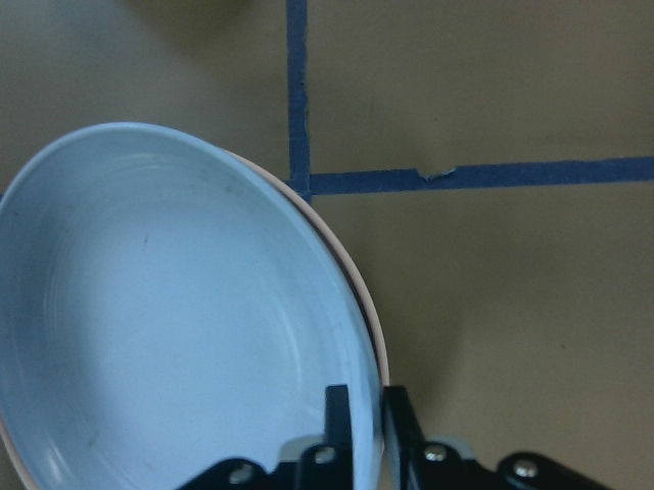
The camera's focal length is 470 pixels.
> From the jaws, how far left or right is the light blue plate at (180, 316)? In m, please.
It's 0.074 meters left.
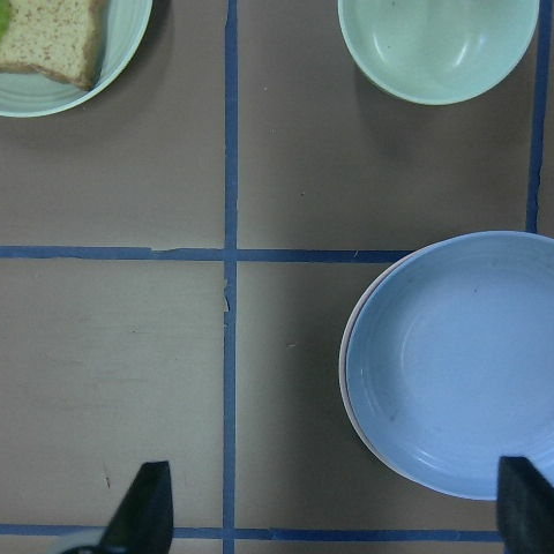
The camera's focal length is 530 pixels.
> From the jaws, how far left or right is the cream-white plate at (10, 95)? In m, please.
It's 0.228 meters left.
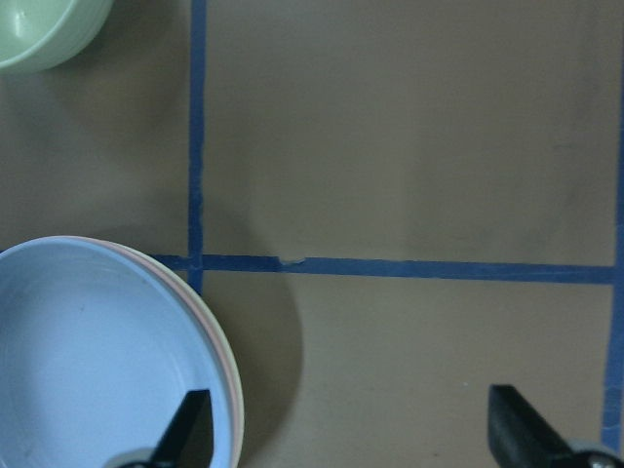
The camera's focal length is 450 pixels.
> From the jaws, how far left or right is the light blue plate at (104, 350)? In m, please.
It's 0.148 meters left.
